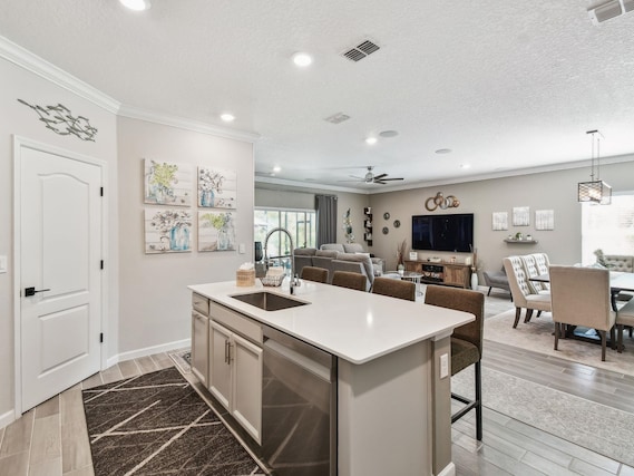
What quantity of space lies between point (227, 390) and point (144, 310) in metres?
1.85

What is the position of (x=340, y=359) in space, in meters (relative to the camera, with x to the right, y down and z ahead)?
(0.10, 0.53, 1.37)

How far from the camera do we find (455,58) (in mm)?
2470

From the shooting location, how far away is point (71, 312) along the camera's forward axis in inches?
115

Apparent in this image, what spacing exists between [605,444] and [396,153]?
14.7 feet

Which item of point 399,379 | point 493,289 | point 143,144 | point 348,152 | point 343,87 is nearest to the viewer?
point 399,379

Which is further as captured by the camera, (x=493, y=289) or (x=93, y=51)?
(x=493, y=289)

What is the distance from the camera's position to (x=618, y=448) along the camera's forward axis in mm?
2041

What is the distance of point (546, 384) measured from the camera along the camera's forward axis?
9.64ft

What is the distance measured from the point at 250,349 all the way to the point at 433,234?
752 centimetres

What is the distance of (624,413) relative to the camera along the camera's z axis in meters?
2.45

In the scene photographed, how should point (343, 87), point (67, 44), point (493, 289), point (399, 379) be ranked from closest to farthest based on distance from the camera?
point (399, 379) < point (67, 44) < point (343, 87) < point (493, 289)

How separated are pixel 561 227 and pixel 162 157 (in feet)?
23.9

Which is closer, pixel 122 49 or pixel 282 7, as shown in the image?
pixel 282 7

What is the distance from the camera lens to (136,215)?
350 cm

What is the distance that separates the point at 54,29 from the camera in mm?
2164

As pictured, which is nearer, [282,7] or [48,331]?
[282,7]

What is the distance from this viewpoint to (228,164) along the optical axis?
4.20 metres

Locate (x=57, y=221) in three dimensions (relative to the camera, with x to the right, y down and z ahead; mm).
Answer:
(-2237, -144, 2752)

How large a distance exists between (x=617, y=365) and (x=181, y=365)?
4640 millimetres

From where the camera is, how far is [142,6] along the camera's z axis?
75.1 inches

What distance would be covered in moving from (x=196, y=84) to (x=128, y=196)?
1.44m

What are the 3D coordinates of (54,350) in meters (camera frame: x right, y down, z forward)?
(-2.26, 0.97, 2.74)
